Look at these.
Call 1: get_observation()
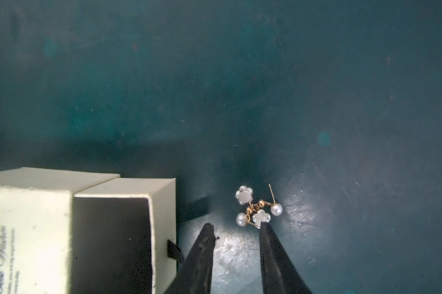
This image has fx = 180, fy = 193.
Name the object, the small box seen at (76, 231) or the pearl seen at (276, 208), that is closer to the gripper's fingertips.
pearl

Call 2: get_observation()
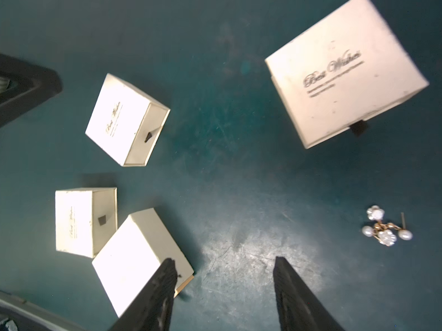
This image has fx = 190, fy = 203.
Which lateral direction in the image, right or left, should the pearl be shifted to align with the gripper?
left

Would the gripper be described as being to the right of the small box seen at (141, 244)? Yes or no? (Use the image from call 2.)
Yes

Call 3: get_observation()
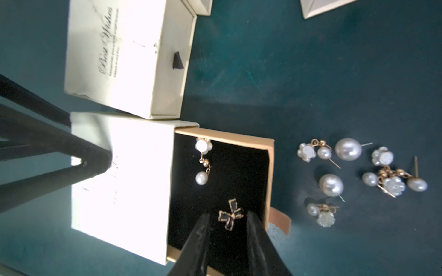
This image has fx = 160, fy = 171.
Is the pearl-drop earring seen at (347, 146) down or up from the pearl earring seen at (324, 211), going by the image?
up

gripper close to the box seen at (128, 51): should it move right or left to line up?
left

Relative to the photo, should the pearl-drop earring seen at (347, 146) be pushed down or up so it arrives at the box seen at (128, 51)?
up

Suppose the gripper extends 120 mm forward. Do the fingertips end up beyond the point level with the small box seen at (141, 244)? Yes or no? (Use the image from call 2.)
Yes

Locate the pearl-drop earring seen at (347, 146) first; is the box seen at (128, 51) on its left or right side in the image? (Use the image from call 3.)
left

